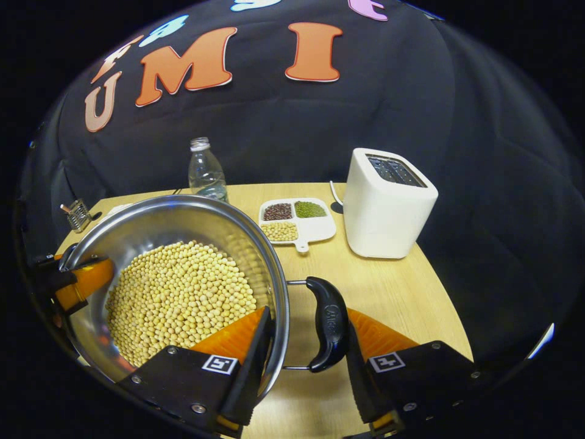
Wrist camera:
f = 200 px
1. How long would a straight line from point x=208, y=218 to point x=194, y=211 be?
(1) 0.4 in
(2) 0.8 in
(2) 0.8 in
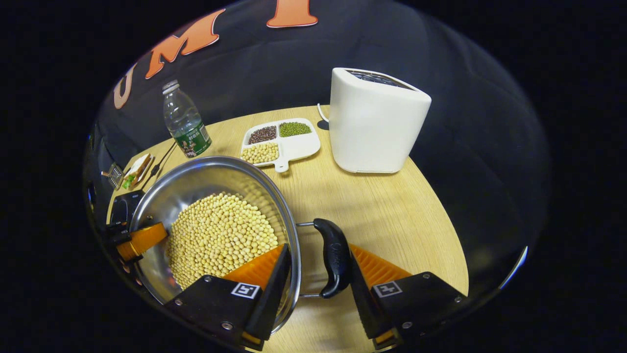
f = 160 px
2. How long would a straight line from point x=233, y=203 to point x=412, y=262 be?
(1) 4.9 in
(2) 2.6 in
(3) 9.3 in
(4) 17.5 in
(3) 9.3 in
